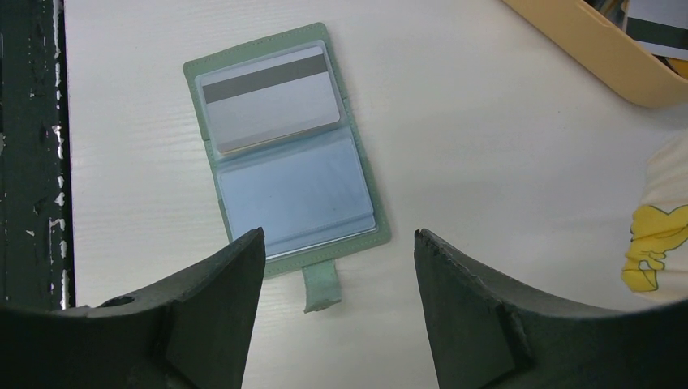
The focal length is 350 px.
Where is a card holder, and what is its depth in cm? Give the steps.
Position in the image: (290, 166)
Edge pixels: (249, 42), (318, 262)
Span in the image = √((318 − 249)² + (262 − 42)²) = 231 px
True span ≈ 16.0 cm
Depth = focal length × true span / span in the image = 350 × 16.0 / 231 = 24.2 cm
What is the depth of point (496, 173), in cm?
24.1
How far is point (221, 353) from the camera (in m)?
0.095
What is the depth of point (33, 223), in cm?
23.6
